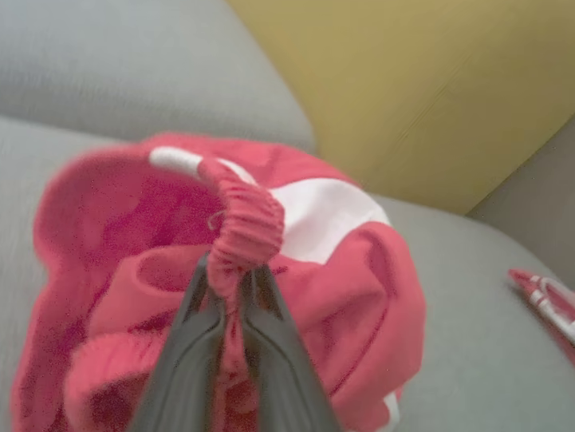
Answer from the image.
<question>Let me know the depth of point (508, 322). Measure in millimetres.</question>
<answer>377</answer>
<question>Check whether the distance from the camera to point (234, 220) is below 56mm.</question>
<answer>No</answer>
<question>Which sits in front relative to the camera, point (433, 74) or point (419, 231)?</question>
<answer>point (419, 231)</answer>
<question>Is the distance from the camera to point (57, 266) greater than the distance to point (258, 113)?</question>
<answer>No</answer>
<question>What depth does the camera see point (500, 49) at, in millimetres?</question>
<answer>521</answer>
